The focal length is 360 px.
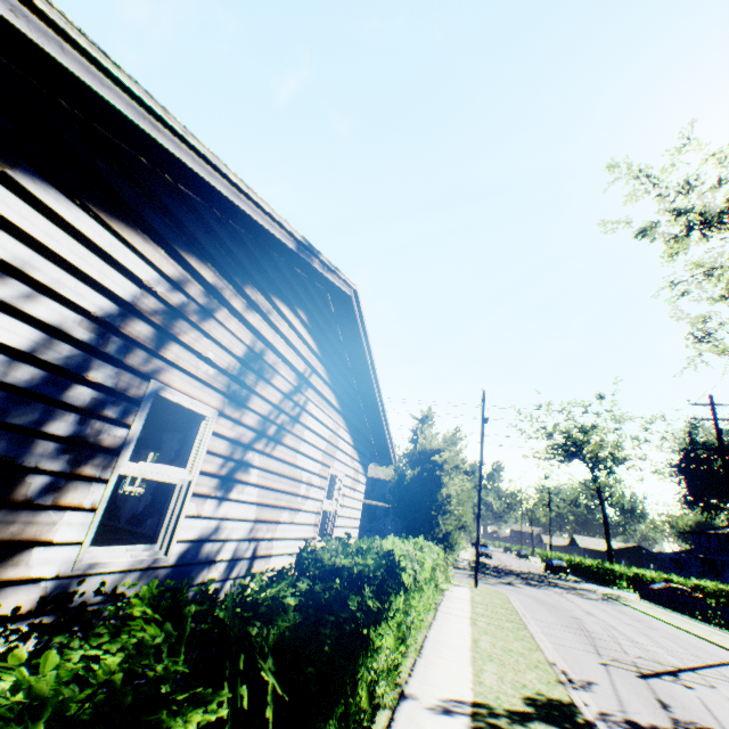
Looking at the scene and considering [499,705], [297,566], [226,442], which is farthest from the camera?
[499,705]

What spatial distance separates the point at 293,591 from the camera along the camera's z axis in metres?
3.93

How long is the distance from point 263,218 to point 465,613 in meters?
15.0

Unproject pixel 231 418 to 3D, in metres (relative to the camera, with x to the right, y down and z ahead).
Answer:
(-1.66, 0.68, 4.55)

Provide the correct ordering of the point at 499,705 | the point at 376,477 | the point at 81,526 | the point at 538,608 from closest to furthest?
the point at 81,526, the point at 499,705, the point at 538,608, the point at 376,477

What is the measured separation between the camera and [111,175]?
2.94 m

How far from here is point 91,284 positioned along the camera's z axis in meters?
2.83

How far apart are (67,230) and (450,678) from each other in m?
9.36

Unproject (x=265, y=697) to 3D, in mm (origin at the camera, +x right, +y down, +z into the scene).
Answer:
(-630, 2132, 2332)

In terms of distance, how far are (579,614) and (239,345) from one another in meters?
22.5

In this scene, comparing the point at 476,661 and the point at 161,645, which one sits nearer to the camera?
the point at 161,645

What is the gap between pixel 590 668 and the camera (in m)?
9.91

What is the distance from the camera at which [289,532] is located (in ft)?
20.3

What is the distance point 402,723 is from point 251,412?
197 inches

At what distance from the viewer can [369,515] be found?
49656 mm

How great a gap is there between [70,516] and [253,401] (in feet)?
7.93

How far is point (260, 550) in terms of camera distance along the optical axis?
5.33 metres

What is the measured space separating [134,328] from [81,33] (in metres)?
1.98

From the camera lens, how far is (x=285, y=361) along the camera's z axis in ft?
18.9

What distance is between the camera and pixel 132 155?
3.11 metres

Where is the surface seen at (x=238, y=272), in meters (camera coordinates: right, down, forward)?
(-1.57, -1.14, 4.54)

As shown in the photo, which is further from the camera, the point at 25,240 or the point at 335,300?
the point at 335,300

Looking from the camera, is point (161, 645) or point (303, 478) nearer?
point (161, 645)
